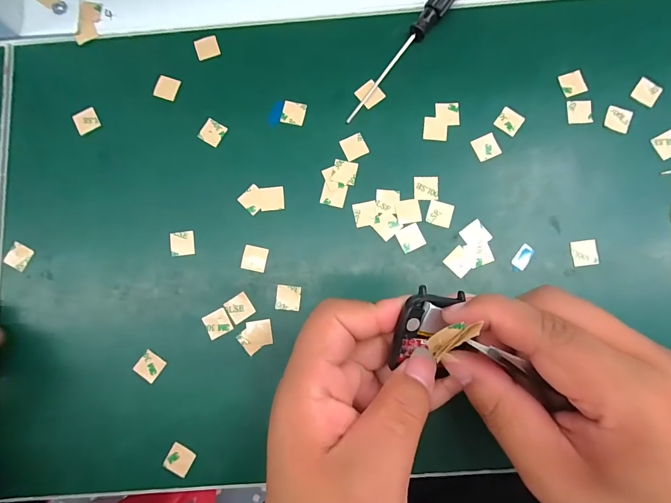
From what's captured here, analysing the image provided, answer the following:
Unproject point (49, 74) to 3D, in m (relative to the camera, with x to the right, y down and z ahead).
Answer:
(-0.201, -0.125, 0.253)

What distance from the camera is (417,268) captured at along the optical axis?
8.86 inches

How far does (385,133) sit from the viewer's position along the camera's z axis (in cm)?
23.7

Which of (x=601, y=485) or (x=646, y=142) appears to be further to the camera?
(x=646, y=142)

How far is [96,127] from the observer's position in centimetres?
24.3

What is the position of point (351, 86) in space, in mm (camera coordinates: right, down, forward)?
(11, -110, 240)

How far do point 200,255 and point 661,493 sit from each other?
23.9cm

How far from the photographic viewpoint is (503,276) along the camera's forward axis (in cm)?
22.3

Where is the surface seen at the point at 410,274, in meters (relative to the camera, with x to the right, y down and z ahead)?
(0.047, 0.014, 0.225)

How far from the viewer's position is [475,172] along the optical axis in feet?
0.763

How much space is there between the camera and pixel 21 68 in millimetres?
253

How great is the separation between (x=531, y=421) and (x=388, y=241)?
12.0 cm

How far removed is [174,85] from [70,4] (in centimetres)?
9.8

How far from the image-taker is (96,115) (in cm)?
24.6

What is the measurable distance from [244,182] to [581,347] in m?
0.201

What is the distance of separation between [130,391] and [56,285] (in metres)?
0.084

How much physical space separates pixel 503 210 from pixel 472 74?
0.093 m

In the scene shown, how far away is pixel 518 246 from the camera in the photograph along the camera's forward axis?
0.739 feet

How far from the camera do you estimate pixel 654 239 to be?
0.737 feet

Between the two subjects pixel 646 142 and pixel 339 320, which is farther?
pixel 646 142
